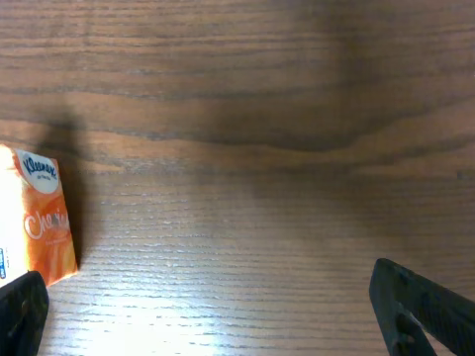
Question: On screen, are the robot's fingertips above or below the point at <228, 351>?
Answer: Above.

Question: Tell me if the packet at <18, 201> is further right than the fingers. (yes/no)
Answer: No.

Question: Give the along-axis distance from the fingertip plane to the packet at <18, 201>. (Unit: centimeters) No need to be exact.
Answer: 6

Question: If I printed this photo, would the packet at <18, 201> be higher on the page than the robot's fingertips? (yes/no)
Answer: Yes.

